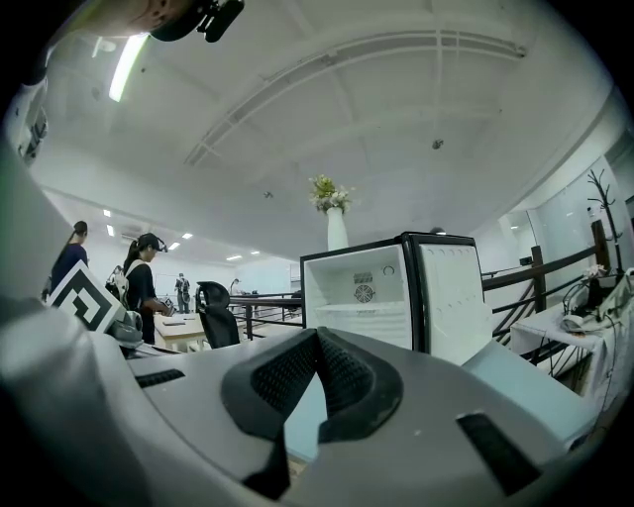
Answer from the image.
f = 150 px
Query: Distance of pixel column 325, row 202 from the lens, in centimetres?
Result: 68.3 centimetres
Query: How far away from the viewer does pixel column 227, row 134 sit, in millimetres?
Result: 1699 millimetres
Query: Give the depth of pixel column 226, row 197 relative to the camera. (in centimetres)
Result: 281.5 centimetres
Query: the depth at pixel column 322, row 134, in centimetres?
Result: 203.1 centimetres
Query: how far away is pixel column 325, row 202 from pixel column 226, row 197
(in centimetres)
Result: 309.6 centimetres
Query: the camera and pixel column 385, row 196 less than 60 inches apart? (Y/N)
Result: N
